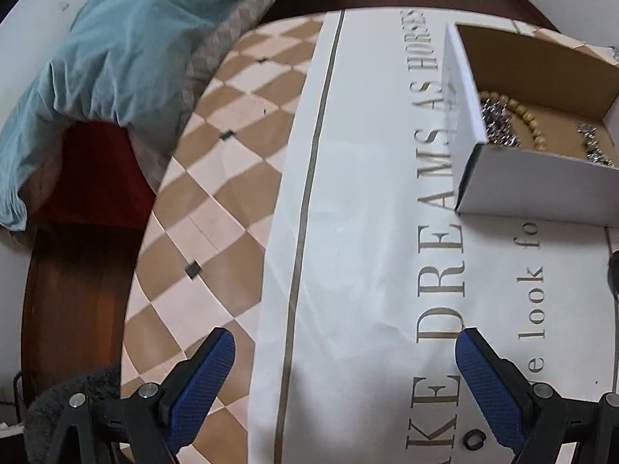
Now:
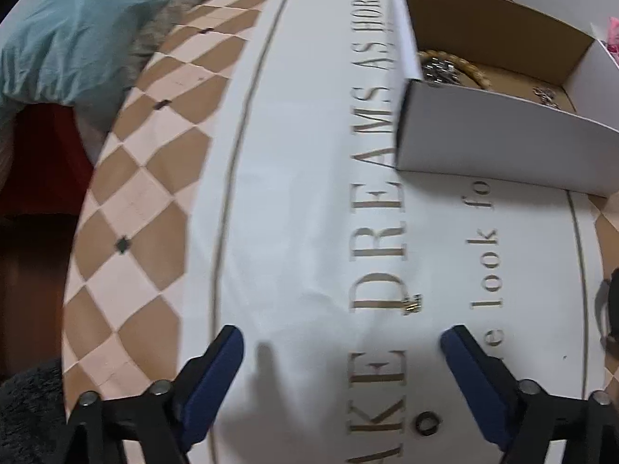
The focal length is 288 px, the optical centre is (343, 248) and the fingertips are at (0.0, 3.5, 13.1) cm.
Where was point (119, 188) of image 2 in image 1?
[187, 214]
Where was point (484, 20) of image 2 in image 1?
[532, 62]
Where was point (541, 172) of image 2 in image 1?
[583, 214]
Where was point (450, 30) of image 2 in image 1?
[502, 72]
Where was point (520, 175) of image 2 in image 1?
[564, 217]
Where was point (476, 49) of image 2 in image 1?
[523, 89]
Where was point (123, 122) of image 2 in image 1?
[185, 148]
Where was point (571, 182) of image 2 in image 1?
[609, 220]
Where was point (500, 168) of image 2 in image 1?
[548, 211]
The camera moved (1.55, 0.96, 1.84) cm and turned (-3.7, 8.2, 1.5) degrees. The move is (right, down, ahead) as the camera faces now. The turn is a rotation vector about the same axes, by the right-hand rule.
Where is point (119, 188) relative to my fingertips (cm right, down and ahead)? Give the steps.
Match in image 1: (187, 214)
Lens distortion: too large to triangulate
Depth by eye ≈ 16.6 cm
Right of the camera ≈ -17.0 cm
Down from the camera ≈ -4.6 cm
From the fingertips = (right, down, depth) - fingertips = (-17.0, -4.6, 16.6) - (0.0, 3.5, 13.1) = (-17.0, -8.1, 3.5) cm
Would the fingertips close on that exact spot? no
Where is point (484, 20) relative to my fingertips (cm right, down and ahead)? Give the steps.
Match in image 1: (532, 62)
Lens distortion: too large to triangulate
Depth by eye ≈ 14.0 cm
Right of the camera ≈ 10.3 cm
Down from the camera ≈ -16.6 cm
From the fingertips = (right, down, depth) - fingertips = (10.3, -16.6, 14.0) - (0.0, 3.5, 13.1) = (10.3, -20.1, 0.9) cm
Would the fingertips close on that exact spot? no
